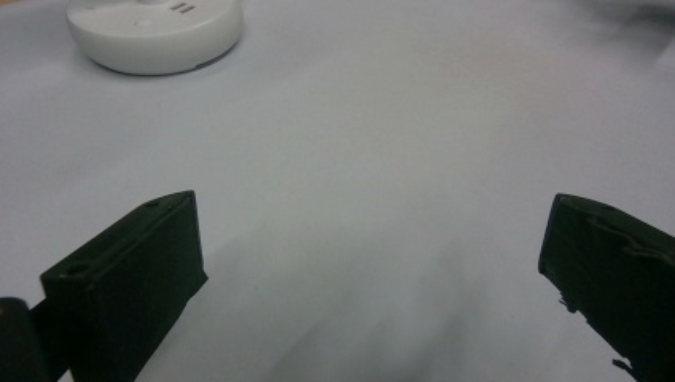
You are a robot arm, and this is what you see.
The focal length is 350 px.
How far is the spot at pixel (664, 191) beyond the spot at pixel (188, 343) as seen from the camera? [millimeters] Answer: About 57 millimeters further away.
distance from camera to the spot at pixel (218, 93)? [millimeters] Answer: Approximately 228 millimeters.
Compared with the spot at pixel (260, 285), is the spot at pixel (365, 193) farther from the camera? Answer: Yes.
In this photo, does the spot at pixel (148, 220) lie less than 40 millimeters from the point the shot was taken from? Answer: No.
